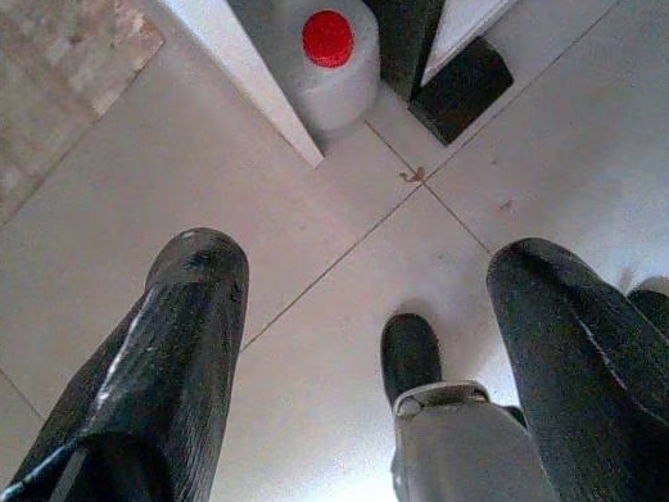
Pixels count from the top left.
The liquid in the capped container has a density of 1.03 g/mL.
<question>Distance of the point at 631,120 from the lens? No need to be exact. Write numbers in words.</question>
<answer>sixty-two centimetres</answer>
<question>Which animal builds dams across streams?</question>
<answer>The beaver</answer>
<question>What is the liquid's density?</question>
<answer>1.03 g/mL</answer>
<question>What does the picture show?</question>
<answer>It shows a robot gripper's dark fingers above a light tiled floor, with a red-capped whitish container nearby.</answer>
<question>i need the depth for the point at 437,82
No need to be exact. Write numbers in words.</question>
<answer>sixty centimetres</answer>
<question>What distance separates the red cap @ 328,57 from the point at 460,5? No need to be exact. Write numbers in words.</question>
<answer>seventeen centimetres</answer>
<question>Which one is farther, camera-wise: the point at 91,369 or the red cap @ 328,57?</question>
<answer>the red cap @ 328,57</answer>
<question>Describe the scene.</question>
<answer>The camera looks down at a pale tiled floor between two dark, rounded gripper fingers. A whitish container with a red cap stands near the top, beside a white panel edge and a black block. Below are a black rounded tip attached to a grey part, and a patch of mottled brownish surface is in the top left corner.</answer>
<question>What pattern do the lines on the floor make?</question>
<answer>Thin dark lines cross to form a grid of large tiles.</answer>
